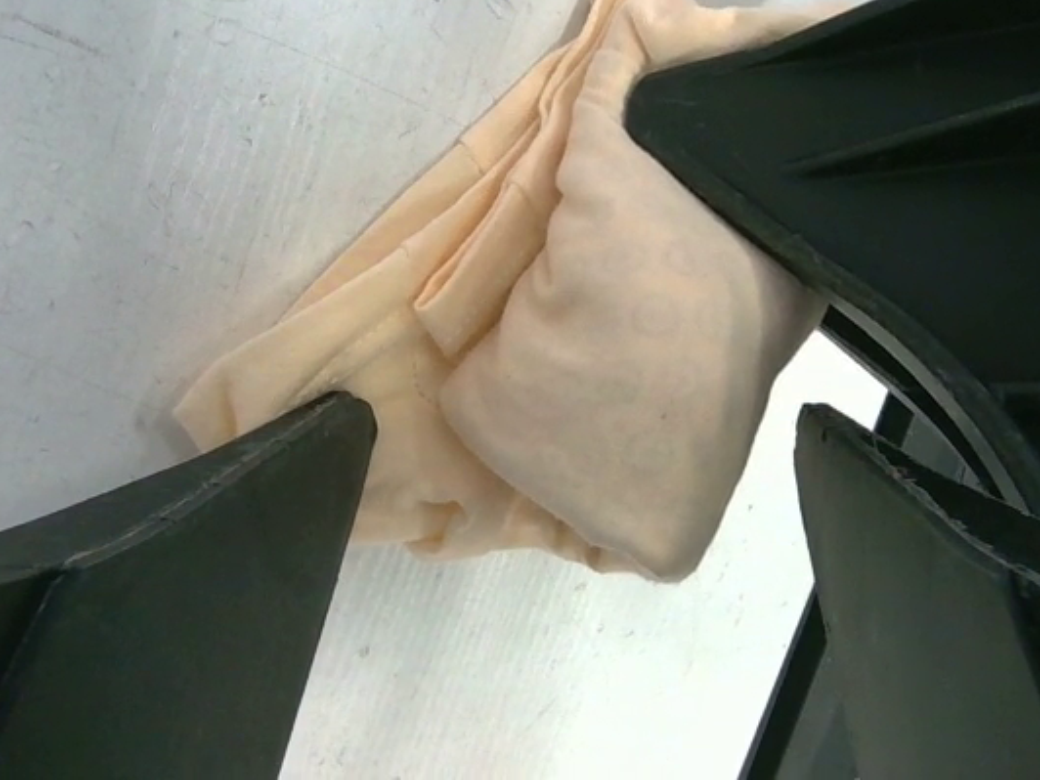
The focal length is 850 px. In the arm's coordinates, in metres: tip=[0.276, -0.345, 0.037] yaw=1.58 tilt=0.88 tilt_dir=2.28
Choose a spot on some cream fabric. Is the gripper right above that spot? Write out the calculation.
Cream fabric: pixel (560, 329)
Where the gripper would land: (570, 417)
Error right in the picture: about -0.003 m
Error up in the picture: about 0.018 m
Picture right, in the arm's axes = (cos(yaw), sin(yaw)) = (cos(1.58), sin(1.58)) = (-0.009, 1.000)
Picture up, in the arm's axes = (-sin(yaw), cos(yaw)) = (-1.000, -0.009)
Move = error right * picture right + error up * picture up = -0.003 * (-0.009, 1.000) + 0.018 * (-1.000, -0.009) = (-0.018, -0.003) m
Goal = tip + move = (0.276, -0.345) + (-0.018, -0.003) = (0.258, -0.348) m
Distance to move = sqrt((-0.018)^2 + (-0.003)^2) = 0.018 m
Lined up (within 0.02 m)? 0.018 < 0.02, so yes
